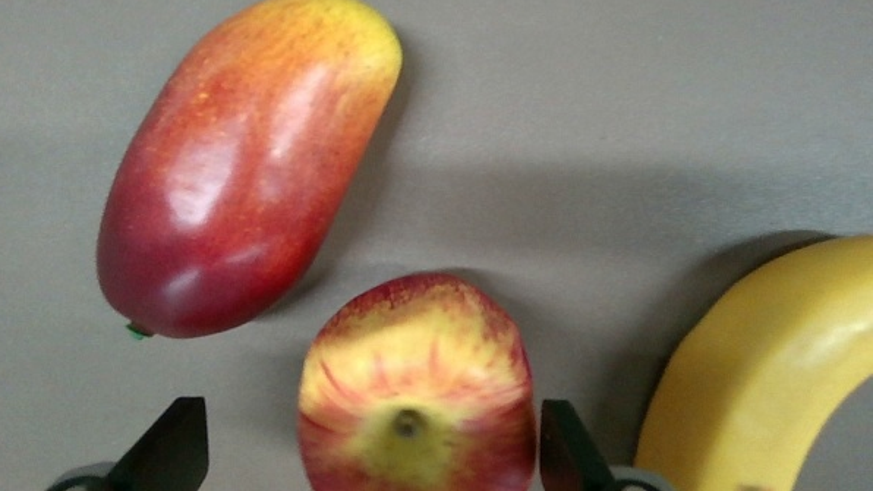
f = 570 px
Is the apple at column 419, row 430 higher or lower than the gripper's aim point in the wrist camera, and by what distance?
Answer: 1.0cm up.
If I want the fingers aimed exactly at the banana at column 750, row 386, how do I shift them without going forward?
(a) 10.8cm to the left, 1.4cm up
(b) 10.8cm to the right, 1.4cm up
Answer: b
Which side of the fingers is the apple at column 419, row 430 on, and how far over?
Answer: 1.3cm to the right.
